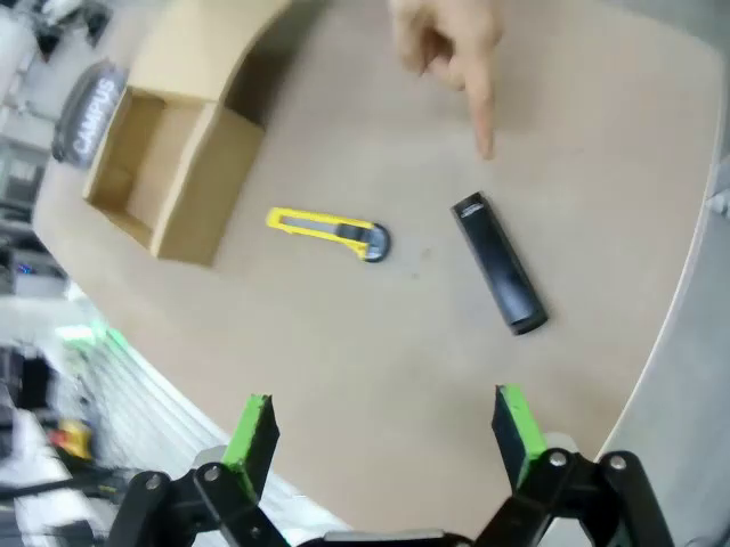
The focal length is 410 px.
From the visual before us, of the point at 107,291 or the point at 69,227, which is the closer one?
the point at 107,291

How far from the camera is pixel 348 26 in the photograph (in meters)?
0.43

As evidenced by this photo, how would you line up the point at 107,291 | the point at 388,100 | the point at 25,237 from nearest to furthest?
the point at 388,100, the point at 107,291, the point at 25,237

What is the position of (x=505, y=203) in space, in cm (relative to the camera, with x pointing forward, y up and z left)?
(34.6, 7.0, -12.5)

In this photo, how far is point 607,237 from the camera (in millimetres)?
307

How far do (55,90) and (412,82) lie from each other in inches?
158.26

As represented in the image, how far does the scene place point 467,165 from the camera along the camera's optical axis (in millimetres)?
363

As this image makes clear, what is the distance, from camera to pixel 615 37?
30.1 cm

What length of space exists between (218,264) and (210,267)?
14 millimetres

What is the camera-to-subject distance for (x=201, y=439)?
2.130 feet

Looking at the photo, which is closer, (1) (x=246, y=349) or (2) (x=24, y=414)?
(1) (x=246, y=349)

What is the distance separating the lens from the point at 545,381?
12.64 inches

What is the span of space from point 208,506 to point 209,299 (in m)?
0.43

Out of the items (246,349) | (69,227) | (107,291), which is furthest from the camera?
(69,227)

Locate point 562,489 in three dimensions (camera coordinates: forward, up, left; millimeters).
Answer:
(85, -51, -49)

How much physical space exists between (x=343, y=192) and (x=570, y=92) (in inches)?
9.76

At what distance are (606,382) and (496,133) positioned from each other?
0.24 meters

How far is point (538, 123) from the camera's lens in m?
0.34

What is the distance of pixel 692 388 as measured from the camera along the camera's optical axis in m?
0.81

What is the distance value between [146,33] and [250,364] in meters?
0.72

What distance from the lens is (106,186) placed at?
20.81 inches

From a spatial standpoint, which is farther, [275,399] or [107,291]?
[107,291]

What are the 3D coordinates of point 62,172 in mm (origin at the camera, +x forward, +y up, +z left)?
(742, 253, 696)
